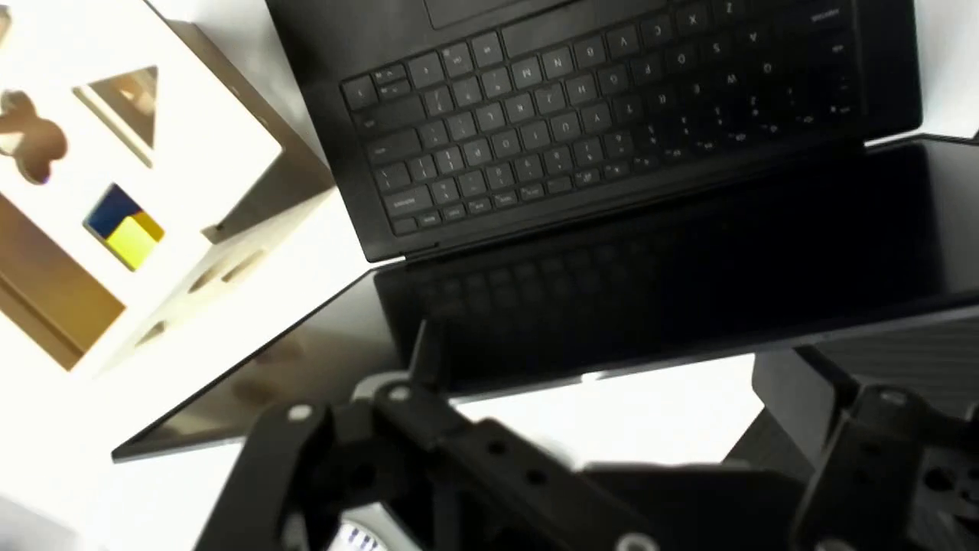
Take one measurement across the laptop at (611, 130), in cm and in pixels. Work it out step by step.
True size ≈ 33.5 cm
Endpoints: (317, 130), (906, 130)
Size in pixels = 906 - 317 = 589 px
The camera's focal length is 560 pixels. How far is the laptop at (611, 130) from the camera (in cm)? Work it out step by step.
Distance from the camera = focal length × true size / size in pixels = 560 × 33.5 / 589 = 31.9 cm
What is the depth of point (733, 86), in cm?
30.8
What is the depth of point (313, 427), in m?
0.104
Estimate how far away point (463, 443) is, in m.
0.093
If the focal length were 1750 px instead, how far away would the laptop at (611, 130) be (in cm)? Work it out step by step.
Distance from the camera = focal length × true size / size in pixels = 1750 × 33.5 / 589 = 99.5 cm
